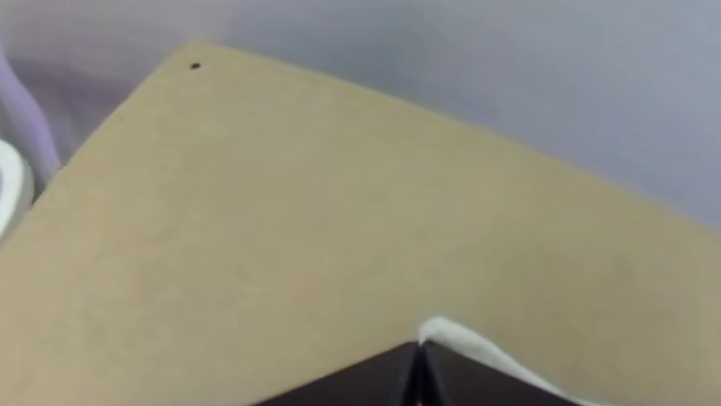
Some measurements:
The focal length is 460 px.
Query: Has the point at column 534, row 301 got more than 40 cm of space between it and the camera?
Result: nope
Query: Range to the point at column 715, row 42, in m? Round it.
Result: 0.23 m
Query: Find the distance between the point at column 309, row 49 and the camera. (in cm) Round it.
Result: 36 cm
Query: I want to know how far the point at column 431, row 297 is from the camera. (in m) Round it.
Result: 0.19 m
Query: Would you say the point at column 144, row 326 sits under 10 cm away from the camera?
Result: nope
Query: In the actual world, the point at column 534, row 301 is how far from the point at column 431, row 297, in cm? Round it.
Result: 5 cm
